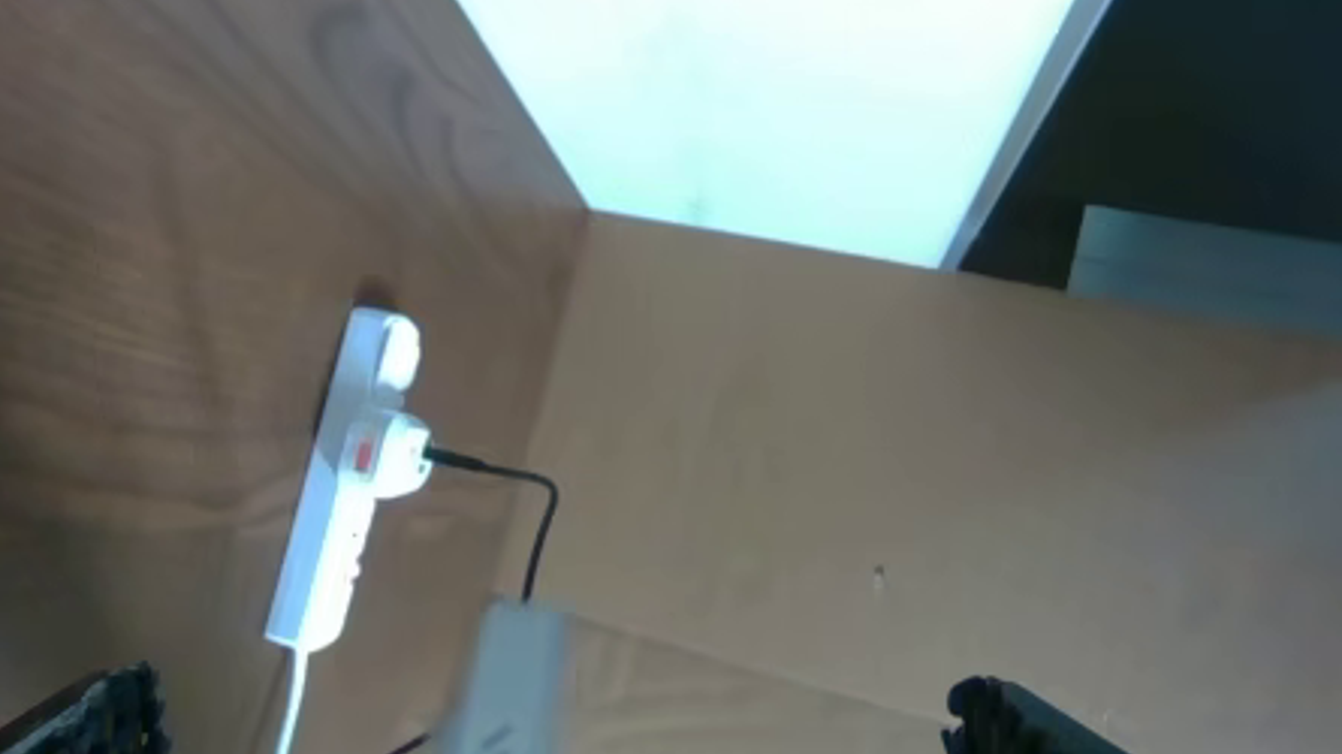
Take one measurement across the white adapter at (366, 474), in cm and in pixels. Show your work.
Actual size ≈ 20.7 cm
Edges: (321, 646), (407, 322)
Size in pixels = √((407 − 321)² + (646 − 322)²) = 335 px
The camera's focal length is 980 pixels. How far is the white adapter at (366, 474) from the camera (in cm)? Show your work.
Distance from the camera = focal length × actual size / size in pixels = 980 × 20.7 / 335 = 60.6 cm
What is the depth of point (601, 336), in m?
1.02
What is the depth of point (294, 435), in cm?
56.7
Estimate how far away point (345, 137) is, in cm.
54.7
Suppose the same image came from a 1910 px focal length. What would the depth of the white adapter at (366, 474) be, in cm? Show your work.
Distance from the camera = focal length × actual size / size in pixels = 1910 × 20.7 / 335 = 118.0 cm
